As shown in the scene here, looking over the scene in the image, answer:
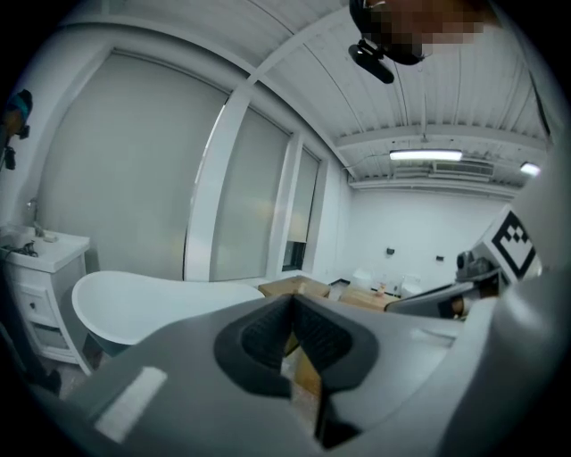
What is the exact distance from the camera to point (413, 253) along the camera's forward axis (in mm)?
2515

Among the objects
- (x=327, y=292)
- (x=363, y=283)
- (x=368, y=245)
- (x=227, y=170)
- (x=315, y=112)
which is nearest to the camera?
(x=227, y=170)

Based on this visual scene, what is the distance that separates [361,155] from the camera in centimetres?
259.0

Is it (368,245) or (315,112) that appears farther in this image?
(368,245)

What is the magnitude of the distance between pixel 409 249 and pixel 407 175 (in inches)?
68.81

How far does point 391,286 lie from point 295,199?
123.48 inches

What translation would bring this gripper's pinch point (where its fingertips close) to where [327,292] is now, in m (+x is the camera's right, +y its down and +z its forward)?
(0.451, 0.704, 1.366)

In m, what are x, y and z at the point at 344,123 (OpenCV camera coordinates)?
(0.932, -1.763, 1.818)

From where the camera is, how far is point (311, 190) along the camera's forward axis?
2541mm

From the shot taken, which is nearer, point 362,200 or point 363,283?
point 363,283

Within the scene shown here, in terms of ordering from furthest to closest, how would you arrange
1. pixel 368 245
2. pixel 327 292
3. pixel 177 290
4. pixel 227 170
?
pixel 368 245 → pixel 327 292 → pixel 227 170 → pixel 177 290

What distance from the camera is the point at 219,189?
1.15 m

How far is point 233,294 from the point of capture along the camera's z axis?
1.24 meters

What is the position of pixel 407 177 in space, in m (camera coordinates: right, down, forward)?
(2.720, -1.189, 2.394)

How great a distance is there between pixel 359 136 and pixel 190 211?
2.74 m

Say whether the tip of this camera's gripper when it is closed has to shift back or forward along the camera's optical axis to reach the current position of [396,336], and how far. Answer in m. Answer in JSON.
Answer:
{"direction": "back", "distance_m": 0.059}

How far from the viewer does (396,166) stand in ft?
8.36

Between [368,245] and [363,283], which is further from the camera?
[368,245]

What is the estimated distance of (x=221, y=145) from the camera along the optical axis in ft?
3.59

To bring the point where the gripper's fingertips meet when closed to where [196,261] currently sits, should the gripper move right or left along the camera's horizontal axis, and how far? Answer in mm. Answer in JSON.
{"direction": "left", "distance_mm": 839}

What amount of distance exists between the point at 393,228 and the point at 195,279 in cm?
397.7

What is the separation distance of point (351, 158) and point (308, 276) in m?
2.78

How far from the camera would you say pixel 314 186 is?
2595 mm

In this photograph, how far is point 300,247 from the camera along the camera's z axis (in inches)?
103.75

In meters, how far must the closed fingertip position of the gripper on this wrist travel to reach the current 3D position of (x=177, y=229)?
1.39

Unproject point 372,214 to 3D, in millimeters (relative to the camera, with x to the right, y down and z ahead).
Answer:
(2231, -376, 3257)

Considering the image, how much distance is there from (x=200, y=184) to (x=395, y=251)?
12.971 feet
